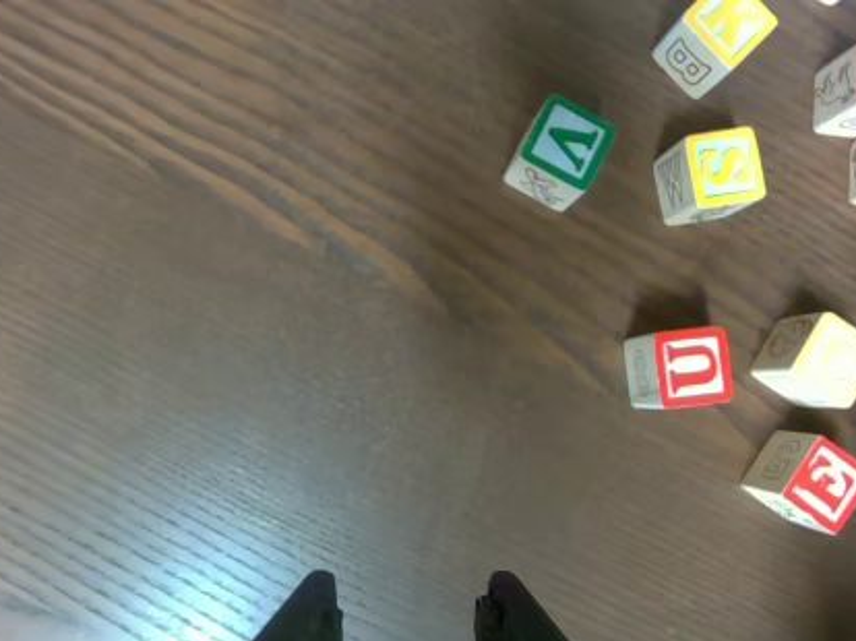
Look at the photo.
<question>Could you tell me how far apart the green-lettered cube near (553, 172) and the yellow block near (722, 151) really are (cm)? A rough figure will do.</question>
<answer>7cm</answer>
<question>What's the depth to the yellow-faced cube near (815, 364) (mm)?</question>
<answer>267mm</answer>
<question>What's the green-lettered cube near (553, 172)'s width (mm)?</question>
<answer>31mm</answer>
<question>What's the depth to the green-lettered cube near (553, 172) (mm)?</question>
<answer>262mm</answer>
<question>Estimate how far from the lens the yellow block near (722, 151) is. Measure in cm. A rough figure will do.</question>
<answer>27cm</answer>
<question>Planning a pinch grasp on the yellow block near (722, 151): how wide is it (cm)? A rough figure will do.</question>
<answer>3cm</answer>
